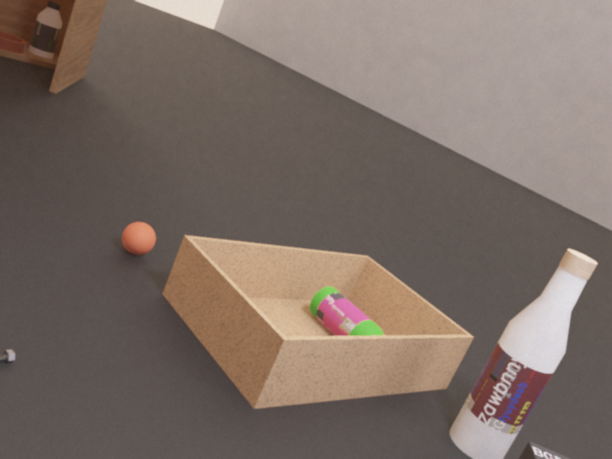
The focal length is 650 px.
How far off is the ball at (138, 238) from the bottle at (521, 365)? Use centimetres.

about 45.1cm

Measure the straight-line distance from the spot at pixel (219, 326) to the spot at pixel (519, 353). Use centimetres.

about 29.6cm

Work out how far the spot at pixel (236, 327) is from the spot at pixel (74, 23). Use centimetres.

about 95.5cm

What's the distance to the ball at (138, 238) from the camera position? Use centimetres.

about 78.2cm

Depth estimate for the bottle at (521, 365), please. Use centimetres.

about 64.1cm

Tell me the distance from the viewpoint to the spot at pixel (36, 147). Use centimetres.

about 102.3cm

If I drew a straight line from the spot at pixel (183, 310) to the spot at pixel (485, 341), how long would it be? Use centimetres.

about 52.3cm

